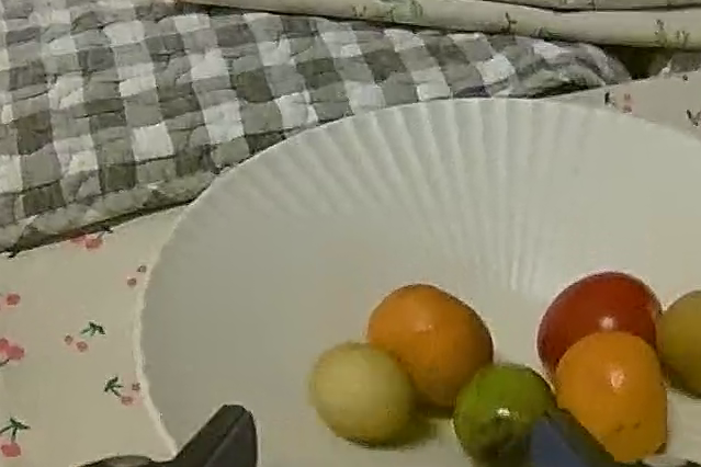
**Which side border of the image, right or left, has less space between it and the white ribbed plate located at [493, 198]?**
right

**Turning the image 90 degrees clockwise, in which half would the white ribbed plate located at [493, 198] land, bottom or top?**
bottom

